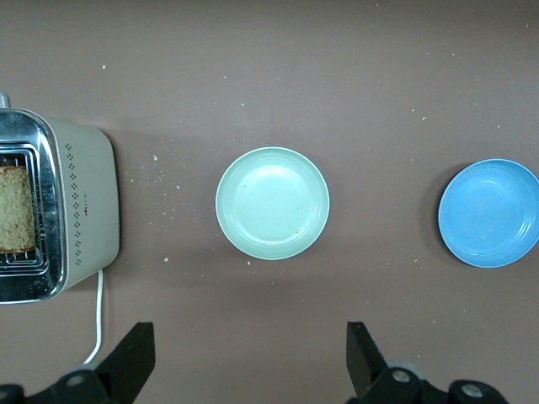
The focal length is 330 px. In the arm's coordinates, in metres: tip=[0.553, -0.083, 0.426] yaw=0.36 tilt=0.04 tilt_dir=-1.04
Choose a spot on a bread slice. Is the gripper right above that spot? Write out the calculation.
Bread slice: at (18, 229)
Going straight down, the gripper lands at: (265, 210)
Gap right in the picture: about -0.303 m
Gap up in the picture: about 0.008 m (measured in the arm's xy plane; from this camera angle, the point appears below the landing spot)
Picture right, in the arm's axes = (cos(yaw), sin(yaw)) = (cos(0.36), sin(0.36)) = (0.936, 0.352)
Picture up, in the arm's axes = (-sin(yaw), cos(yaw)) = (-0.352, 0.936)
Move = gap right * picture right + gap up * picture up = -0.303 * (0.936, 0.352) + 0.008 * (-0.352, 0.936) = (-0.286, -0.099) m
New position = tip + move = (0.553, -0.083) + (-0.286, -0.099) = (0.267, -0.182) m
Distance to move = sqrt((-0.286)^2 + (-0.099)^2) = 0.303 m
Lined up (within 0.02 m)? 0.303 >= 0.02, so no
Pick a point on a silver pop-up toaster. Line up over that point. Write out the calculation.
Silver pop-up toaster: at (66, 157)
Going straight down, the gripper lands at: (265, 210)
Gap right in the picture: about -0.256 m
Gap up in the picture: about 0.097 m
Picture right, in the arm's axes = (cos(yaw), sin(yaw)) = (cos(0.36), sin(0.36)) = (0.936, 0.352)
Picture up, in the arm's axes = (-sin(yaw), cos(yaw)) = (-0.352, 0.936)
Move = gap right * picture right + gap up * picture up = -0.256 * (0.936, 0.352) + 0.097 * (-0.352, 0.936) = (-0.274, 0.001) m
New position = tip + move = (0.553, -0.083) + (-0.274, 0.001) = (0.279, -0.082) m
Distance to move = sqrt((-0.274)^2 + 0.001^2) = 0.274 m
Lined up before moving (within 0.02 m)? 0.274 >= 0.02, so no
